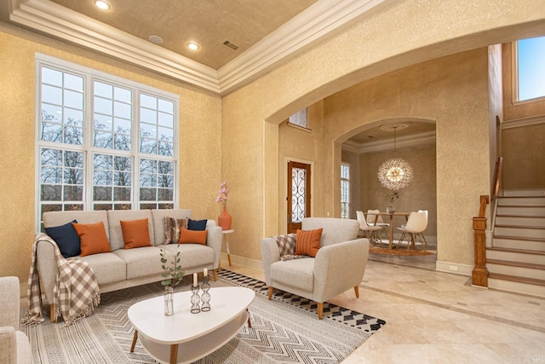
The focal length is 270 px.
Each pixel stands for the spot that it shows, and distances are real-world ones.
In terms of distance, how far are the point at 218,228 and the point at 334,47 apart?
3045mm

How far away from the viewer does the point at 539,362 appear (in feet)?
6.46

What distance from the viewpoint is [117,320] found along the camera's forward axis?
2646 mm

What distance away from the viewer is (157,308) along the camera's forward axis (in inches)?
81.7

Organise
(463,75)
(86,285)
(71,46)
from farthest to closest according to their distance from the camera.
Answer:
(463,75)
(71,46)
(86,285)

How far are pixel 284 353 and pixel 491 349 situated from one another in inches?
65.1

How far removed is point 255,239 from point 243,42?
3318 millimetres

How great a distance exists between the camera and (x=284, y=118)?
4805 millimetres

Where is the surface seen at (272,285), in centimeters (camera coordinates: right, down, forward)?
(-1, 122, 317)

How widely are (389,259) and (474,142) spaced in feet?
8.68

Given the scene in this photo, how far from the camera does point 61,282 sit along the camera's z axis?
2.64m

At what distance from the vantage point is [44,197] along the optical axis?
3.58 m

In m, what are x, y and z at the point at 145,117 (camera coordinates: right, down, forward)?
(-2.19, -1.11, 4.59)

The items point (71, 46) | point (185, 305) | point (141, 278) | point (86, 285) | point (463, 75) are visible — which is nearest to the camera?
point (185, 305)

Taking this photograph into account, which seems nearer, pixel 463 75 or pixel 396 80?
pixel 463 75

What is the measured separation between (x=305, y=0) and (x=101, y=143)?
140 inches

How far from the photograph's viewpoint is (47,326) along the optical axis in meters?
2.51

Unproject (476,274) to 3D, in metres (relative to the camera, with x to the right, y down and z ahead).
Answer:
(2.84, 1.29, 3.73)

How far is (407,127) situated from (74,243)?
26.7 feet

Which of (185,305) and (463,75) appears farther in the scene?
(463,75)

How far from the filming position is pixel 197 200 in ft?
16.9

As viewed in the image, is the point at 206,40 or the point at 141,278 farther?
the point at 206,40

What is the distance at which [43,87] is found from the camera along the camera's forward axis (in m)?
3.60
